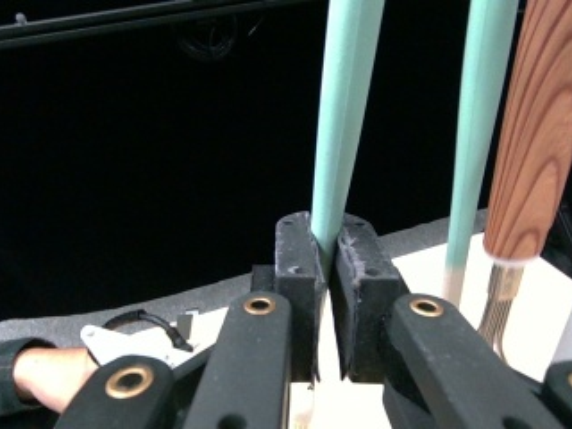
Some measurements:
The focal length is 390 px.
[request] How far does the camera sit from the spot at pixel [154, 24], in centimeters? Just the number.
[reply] 80.9
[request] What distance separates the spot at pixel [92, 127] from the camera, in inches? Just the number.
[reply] 38.1
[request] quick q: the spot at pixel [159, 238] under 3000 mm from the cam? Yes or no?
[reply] yes
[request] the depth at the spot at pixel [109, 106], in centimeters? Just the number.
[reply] 95.2
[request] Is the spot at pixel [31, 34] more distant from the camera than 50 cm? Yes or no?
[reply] yes
